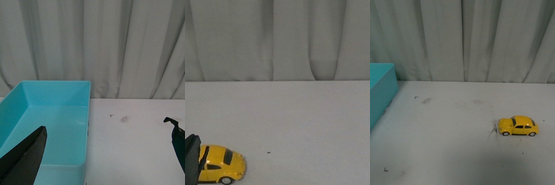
3D dist the yellow beetle toy near column 224, row 163 to the spot at column 202, row 64	25.0cm
the yellow beetle toy near column 224, row 163 camera distance	36.5cm
closer to camera (the spot at column 222, row 155 vs the spot at column 266, row 0)	the spot at column 222, row 155
the spot at column 193, row 99 distance from lens	55.4cm
